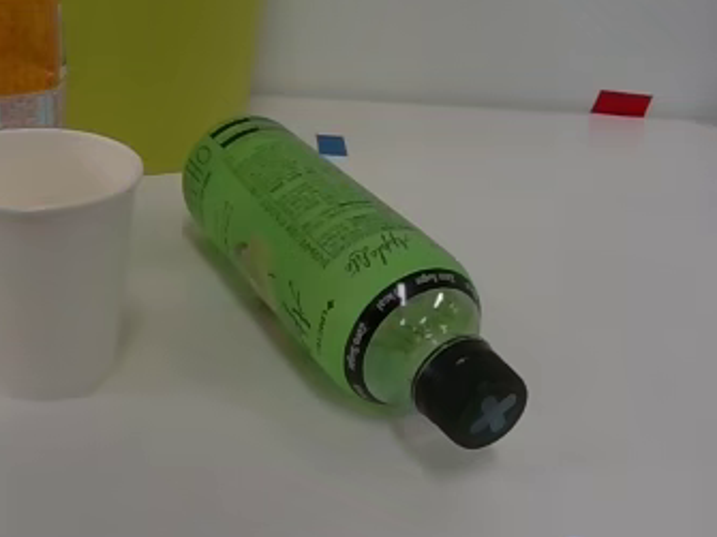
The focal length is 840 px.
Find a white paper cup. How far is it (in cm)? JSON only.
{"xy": [41, 247], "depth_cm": 26.6}
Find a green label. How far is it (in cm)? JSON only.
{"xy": [309, 240], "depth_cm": 31.5}
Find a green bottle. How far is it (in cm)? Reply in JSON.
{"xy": [369, 298], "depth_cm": 28.5}
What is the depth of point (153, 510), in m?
0.27
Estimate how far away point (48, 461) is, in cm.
28.5
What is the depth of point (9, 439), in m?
0.29
